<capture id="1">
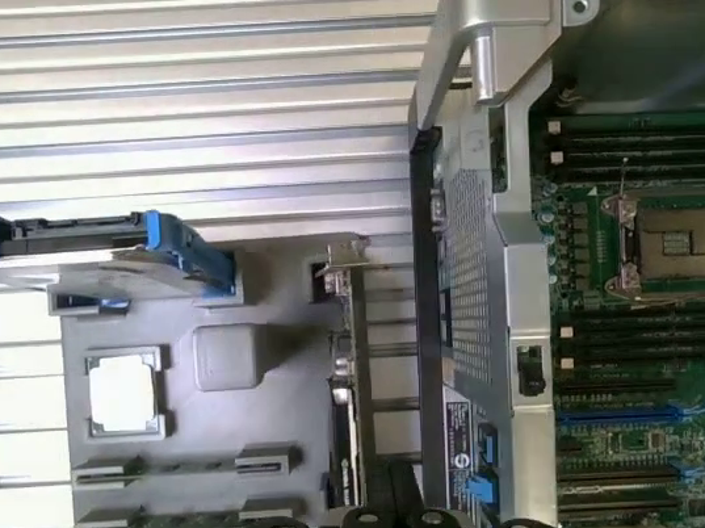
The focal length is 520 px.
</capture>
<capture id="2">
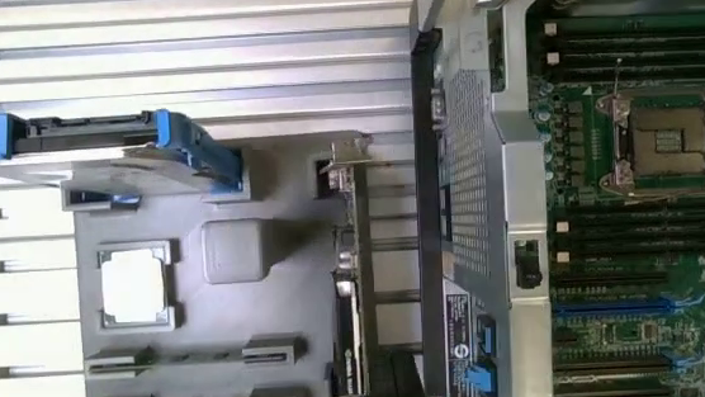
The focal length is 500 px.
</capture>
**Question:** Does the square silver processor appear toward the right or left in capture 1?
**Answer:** left

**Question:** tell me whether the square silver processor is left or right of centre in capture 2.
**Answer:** left

